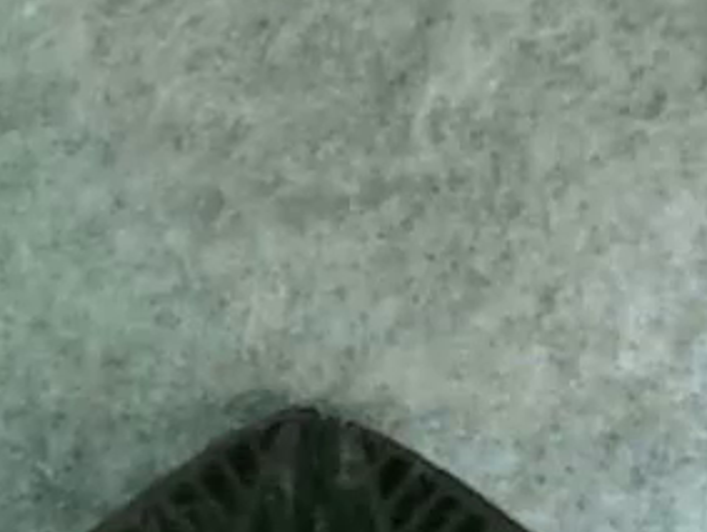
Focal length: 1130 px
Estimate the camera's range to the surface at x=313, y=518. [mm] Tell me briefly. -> Along the camera's viewing axis, the surface at x=313, y=518 is 119 millimeters out.
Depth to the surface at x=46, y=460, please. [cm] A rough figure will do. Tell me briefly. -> Relative to the camera, the surface at x=46, y=460 sits at a depth of 15 centimeters.
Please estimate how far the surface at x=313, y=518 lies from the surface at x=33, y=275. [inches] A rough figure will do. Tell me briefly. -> Between the surface at x=313, y=518 and the surface at x=33, y=275, the distance is 2 inches.
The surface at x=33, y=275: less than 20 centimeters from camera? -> yep
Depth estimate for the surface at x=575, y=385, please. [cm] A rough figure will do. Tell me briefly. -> The surface at x=575, y=385 is at a depth of 14 centimeters.
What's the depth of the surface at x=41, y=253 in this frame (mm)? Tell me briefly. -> Measured from the camera, the surface at x=41, y=253 is 155 millimeters away.
